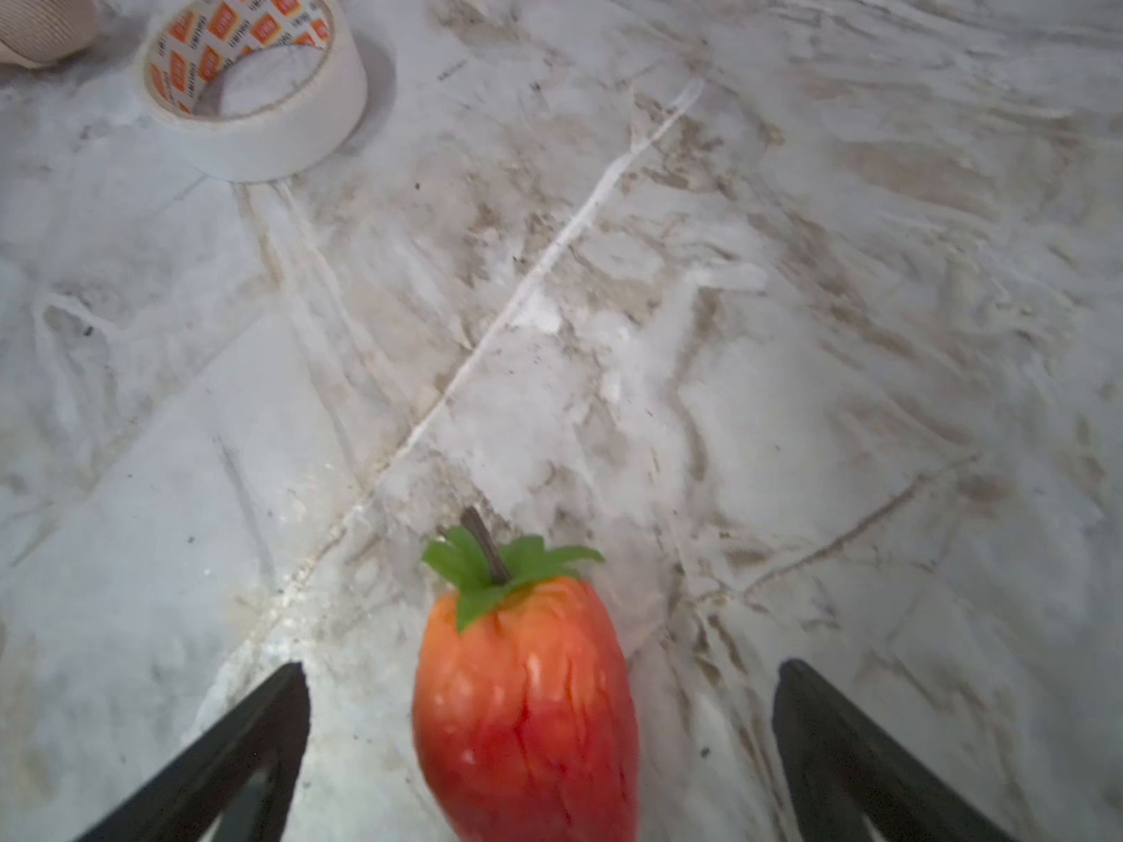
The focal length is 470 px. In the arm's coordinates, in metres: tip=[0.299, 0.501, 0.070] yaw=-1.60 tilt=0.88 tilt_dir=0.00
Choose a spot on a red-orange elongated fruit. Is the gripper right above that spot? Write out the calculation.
Red-orange elongated fruit: pixel (523, 703)
Going straight down, the gripper lands at: (538, 683)
Error right in the image ≈ -0.003 m
Error up in the image ≈ -0.003 m
Image right, in the arm's axes = (cos(yaw), sin(yaw)) = (cos(-1.60), sin(-1.60)) = (-0.029, -1.000)
Image up, in the arm's axes = (-sin(yaw), cos(yaw)) = (1.000, -0.029)
Move = error right · image right + error up · image up = -0.003 · (-0.029, -1.000) + (-0.003) · (1.000, -0.029) = (-0.003, 0.003) m
Target = tip + move = (0.299, 0.501) + (-0.003, 0.003) = (0.296, 0.504) m
Length of the move = √((-0.003)² + 0.003²) = 0.004 m
Lined up (within 0.02 m)? 0.004 < 0.02, so yes
